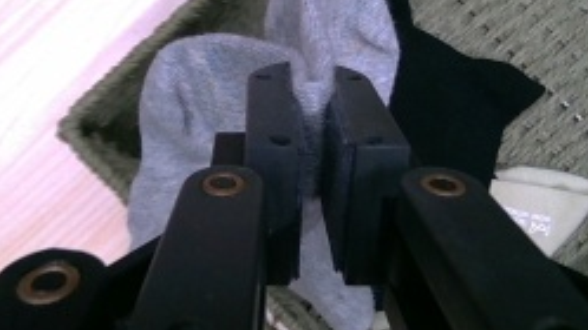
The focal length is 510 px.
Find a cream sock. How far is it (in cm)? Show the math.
Location: (541, 203)
Edges: (519, 168), (577, 226)
Size in pixels = √((577 - 519)² + (226 - 168)²) = 82 px
True size ≈ 4.1 cm
Depth = focal length × true size / size in pixels = 510 × 4.1 / 82 = 25.5 cm
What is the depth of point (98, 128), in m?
0.196
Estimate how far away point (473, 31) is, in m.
0.294
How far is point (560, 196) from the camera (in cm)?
27.1
